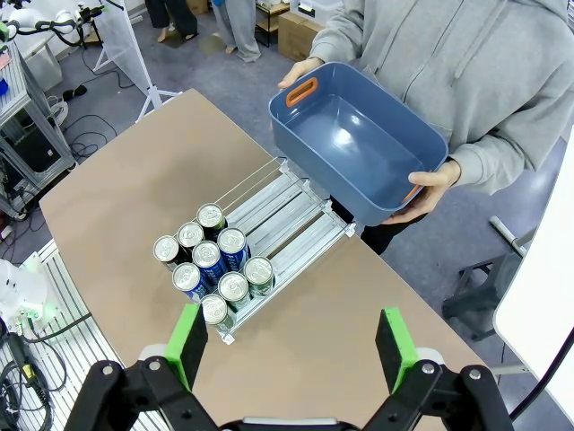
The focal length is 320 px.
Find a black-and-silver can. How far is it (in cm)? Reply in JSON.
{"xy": [234, 287], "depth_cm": 54.3}
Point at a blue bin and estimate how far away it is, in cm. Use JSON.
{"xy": [360, 143], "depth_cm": 59.6}
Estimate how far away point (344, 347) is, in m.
0.638
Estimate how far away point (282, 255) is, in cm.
71.1
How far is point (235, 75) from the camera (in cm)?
215.7
